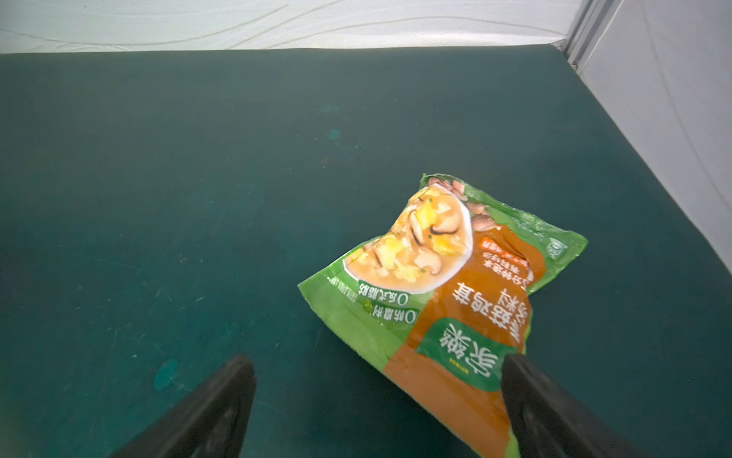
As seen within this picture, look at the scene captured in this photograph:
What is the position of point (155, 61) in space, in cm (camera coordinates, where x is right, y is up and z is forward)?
(-31.7, 21.5, 36.7)

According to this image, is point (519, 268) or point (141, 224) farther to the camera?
point (141, 224)

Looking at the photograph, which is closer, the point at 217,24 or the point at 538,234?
the point at 538,234

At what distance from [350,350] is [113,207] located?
0.240 m

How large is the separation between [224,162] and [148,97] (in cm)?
17.0

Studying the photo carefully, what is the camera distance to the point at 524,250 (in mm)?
177

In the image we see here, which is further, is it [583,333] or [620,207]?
[620,207]

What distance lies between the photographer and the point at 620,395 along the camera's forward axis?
15.2cm

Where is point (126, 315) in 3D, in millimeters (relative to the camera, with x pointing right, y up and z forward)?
(-172, -59, 176)

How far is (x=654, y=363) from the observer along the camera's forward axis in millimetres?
160

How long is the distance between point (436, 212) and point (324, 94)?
21.8 cm

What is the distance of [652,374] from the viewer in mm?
157

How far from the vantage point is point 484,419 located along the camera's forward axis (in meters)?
0.113

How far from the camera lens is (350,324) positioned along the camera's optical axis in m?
0.144

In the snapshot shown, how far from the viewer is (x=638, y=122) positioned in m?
0.313

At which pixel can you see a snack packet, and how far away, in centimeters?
[447,278], 16.1 centimeters

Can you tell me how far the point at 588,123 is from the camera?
291 millimetres

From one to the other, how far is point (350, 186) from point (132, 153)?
231 mm
